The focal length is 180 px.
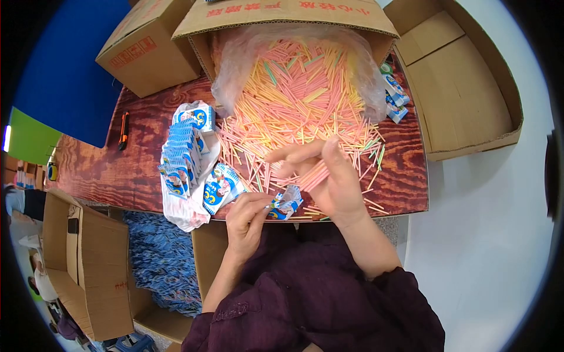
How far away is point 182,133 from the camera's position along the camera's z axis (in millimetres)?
356

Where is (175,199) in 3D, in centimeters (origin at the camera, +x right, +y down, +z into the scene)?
(-27.7, 6.3, 41.0)

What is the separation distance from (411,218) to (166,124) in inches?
49.04

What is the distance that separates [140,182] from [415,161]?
0.804m

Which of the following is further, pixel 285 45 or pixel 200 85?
pixel 200 85

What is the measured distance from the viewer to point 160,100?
0.456m

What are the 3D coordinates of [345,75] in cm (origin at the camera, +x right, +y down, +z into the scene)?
(15.5, -24.6, 37.9)

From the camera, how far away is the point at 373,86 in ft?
0.972

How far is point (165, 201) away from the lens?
407 millimetres

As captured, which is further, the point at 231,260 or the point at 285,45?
the point at 285,45

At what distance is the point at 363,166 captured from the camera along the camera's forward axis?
416 mm

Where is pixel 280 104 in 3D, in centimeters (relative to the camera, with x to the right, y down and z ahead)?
(-0.4, -16.1, 39.2)

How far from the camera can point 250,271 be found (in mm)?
394

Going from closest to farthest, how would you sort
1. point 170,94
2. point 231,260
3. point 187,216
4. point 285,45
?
point 231,260
point 285,45
point 187,216
point 170,94

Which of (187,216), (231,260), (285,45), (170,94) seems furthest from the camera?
(170,94)

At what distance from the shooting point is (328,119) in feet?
1.317

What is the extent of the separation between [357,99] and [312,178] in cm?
30.6

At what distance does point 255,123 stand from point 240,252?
27.5cm

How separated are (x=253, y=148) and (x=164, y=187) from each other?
267mm

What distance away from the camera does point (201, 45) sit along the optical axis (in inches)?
12.64

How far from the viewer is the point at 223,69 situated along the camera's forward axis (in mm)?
310

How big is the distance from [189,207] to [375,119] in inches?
20.93
